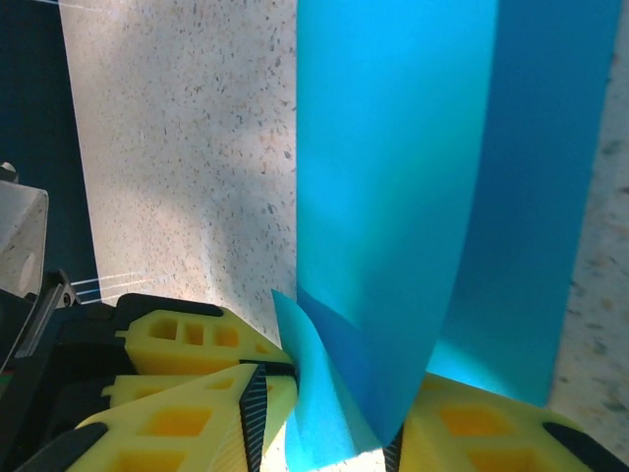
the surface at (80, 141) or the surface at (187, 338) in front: The surface at (187, 338).
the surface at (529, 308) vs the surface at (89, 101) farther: The surface at (89, 101).
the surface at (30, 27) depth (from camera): 54 cm.
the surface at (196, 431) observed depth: 7 cm.
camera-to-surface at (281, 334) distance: 17 cm.
